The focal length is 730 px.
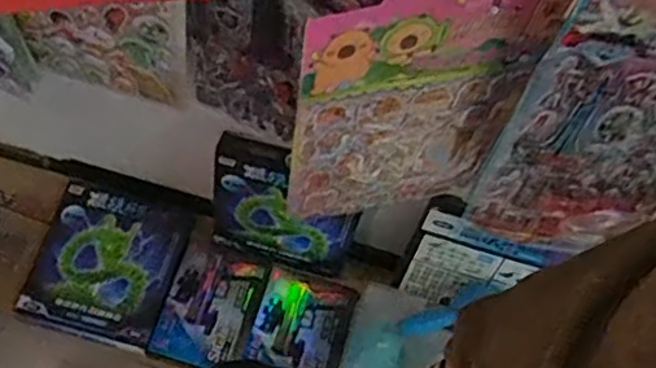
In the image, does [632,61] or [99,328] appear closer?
[632,61]

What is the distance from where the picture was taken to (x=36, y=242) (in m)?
0.996

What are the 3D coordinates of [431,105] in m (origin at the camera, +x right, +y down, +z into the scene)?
(0.078, -0.059, 0.607)

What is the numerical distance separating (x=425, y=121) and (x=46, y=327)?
592mm

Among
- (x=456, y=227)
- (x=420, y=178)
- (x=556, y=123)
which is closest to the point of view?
(x=556, y=123)

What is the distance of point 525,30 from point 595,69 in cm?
5.5

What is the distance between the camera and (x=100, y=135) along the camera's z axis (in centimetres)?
99.3

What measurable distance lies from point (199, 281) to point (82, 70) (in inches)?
13.62

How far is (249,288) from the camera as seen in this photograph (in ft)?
3.168

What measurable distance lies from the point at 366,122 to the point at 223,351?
0.449 metres

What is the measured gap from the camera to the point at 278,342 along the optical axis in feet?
3.077

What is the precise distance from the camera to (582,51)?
52.3 centimetres

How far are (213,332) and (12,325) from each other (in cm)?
28.9

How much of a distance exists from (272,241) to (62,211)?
30.1 centimetres

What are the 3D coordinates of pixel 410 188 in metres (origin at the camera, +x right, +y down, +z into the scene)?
(0.075, 0.007, 0.712)

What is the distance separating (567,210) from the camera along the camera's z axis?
2.120ft

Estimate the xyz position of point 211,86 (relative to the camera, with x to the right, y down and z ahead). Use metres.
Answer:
(-0.110, -0.089, 0.686)

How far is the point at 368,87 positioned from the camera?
56.1 cm

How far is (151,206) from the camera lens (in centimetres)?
103.8

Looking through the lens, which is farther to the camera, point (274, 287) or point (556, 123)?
point (274, 287)

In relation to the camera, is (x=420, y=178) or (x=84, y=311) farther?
(x=84, y=311)

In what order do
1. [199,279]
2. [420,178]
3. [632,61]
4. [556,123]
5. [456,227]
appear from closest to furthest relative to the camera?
1. [632,61]
2. [556,123]
3. [420,178]
4. [456,227]
5. [199,279]

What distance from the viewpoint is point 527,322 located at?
1.200ft
